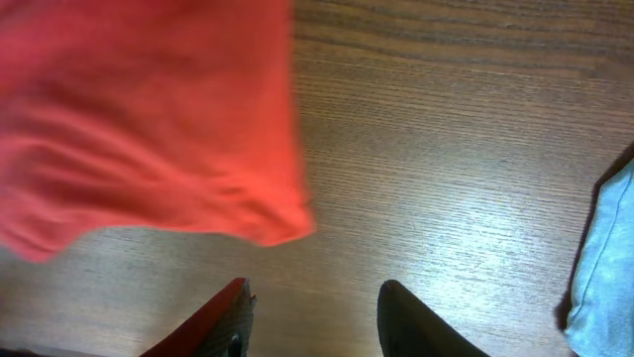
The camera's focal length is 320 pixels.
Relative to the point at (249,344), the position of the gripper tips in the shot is higher.
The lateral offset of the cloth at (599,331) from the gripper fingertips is 19.7 centimetres right.
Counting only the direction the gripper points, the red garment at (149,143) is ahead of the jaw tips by 13.8 centimetres.
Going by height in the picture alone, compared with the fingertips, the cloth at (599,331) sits lower.
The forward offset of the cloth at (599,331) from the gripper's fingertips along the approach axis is 8.7 centimetres.
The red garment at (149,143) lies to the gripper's left.
